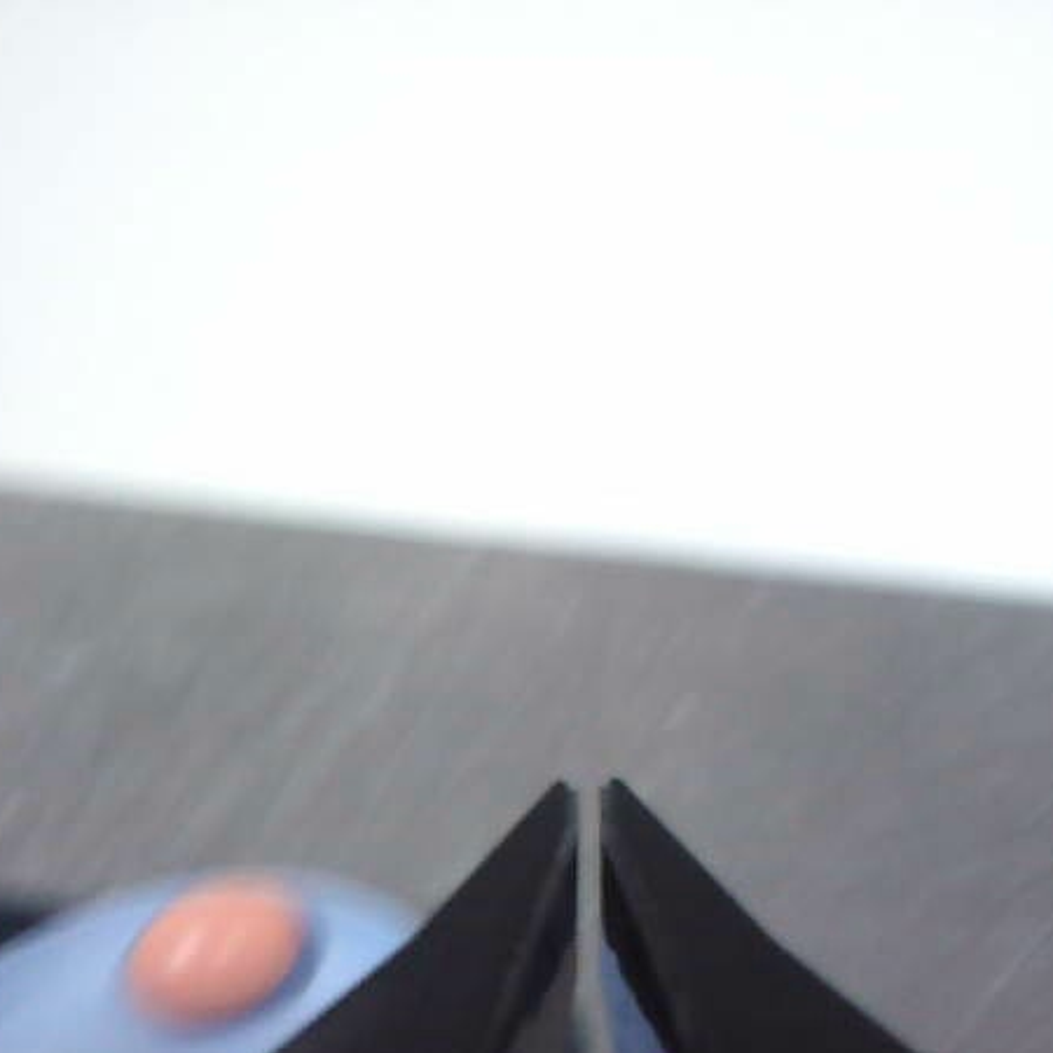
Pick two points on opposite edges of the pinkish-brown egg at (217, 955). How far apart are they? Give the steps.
Real size ≈ 4.5 cm
Opposite edges: (187, 895), (245, 1010)
Apparent size = √((245 − 187)² + (1010 − 895)²) = 129 px
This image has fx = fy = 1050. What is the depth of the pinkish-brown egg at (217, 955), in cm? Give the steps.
Distance from the camera = focal length × real size ÷ apparent size = 1050 × 4.5 ÷ 129 = 36.6 cm
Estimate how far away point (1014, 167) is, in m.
0.62
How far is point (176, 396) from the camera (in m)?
0.77
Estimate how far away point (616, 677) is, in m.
0.61
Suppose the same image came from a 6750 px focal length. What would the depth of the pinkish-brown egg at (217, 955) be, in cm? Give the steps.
Distance from the camera = focal length × real size ÷ apparent size = 6750 × 4.5 ÷ 129 = 235.5 cm
